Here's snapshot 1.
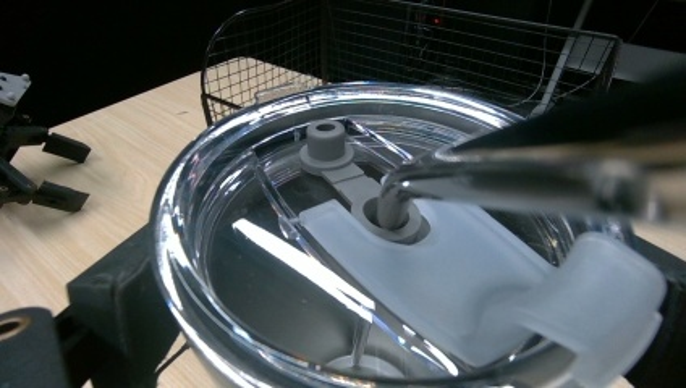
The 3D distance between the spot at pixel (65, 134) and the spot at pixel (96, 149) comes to 70 millimeters.
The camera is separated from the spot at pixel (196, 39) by 1453 millimeters.
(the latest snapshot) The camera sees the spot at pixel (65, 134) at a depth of 480 millimeters.
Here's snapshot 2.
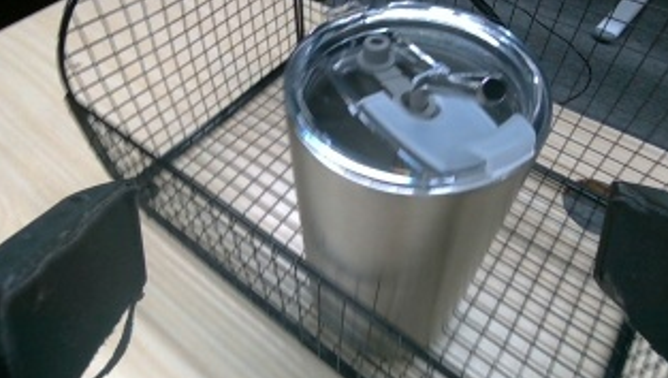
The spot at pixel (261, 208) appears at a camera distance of 327 millimeters.
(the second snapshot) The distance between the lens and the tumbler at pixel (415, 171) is 136 millimeters.
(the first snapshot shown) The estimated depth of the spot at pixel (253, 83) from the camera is 619 millimeters.
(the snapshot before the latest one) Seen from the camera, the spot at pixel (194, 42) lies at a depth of 1452 millimeters.
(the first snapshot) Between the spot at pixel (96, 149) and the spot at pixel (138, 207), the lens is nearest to the spot at pixel (138, 207).
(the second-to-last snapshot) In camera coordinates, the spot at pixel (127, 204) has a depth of 376 millimeters.
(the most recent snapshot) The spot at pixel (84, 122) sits 265 millimeters from the camera.
